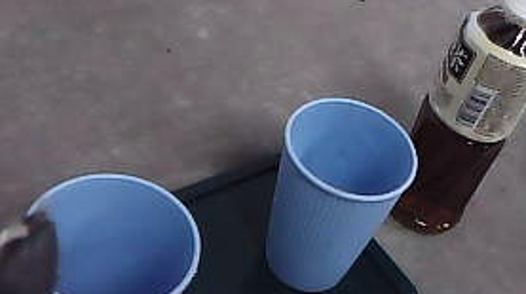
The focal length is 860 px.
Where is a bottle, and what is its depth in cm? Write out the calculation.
Location: (498, 61)
Opposite edges: (435, 81), (515, 125)
Size in the image = sqrt((515 - 435)^2 + (125 - 81)^2) = 91 px
Real size ≈ 6.2 cm
Depth = focal length * real size / size in the image = 860 * 6.2 / 91 = 58.6 cm
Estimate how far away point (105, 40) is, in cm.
69.9
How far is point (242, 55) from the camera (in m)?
0.743
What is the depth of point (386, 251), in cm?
62.0
